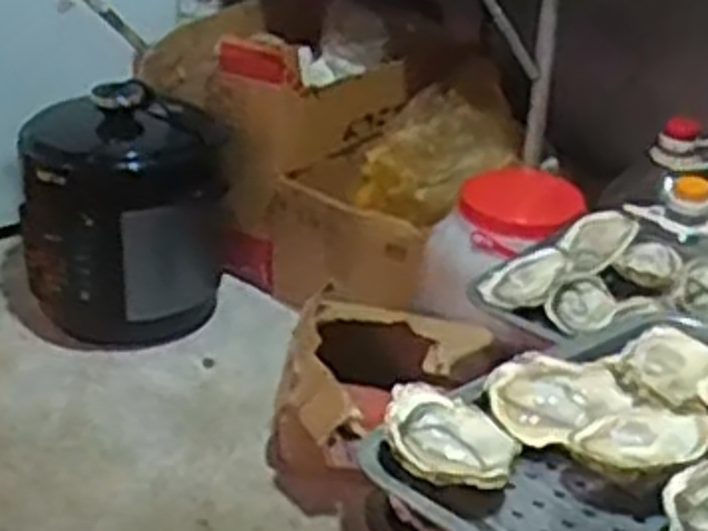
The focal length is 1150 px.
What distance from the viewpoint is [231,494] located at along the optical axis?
131.8 cm

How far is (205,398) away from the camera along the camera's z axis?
4.879 ft

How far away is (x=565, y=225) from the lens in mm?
1358

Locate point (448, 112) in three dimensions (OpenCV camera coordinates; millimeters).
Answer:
(135, -220, 1660)

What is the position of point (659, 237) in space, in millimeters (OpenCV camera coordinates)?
(350, -32, 1337)

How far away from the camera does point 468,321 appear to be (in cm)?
139.4

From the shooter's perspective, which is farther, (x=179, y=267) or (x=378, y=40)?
(x=378, y=40)

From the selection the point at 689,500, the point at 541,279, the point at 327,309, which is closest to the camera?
the point at 689,500

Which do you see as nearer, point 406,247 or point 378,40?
point 406,247

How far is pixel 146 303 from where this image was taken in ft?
5.102

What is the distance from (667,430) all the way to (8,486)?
0.918 meters

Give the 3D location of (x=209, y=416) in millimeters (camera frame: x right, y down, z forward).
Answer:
(-184, 193, 1454)

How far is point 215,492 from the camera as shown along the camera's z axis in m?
1.321

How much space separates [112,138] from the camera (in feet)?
5.028

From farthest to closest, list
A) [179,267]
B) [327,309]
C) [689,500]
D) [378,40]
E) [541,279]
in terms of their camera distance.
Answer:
1. [378,40]
2. [179,267]
3. [327,309]
4. [541,279]
5. [689,500]

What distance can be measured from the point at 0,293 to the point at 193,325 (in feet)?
0.968

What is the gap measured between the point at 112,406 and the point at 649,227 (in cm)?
70.2

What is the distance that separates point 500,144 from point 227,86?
1.283ft

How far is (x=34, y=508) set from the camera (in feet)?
4.193

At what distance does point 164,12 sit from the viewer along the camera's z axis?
1.860 m

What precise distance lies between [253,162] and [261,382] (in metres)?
0.337

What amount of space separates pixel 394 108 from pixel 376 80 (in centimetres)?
5.4
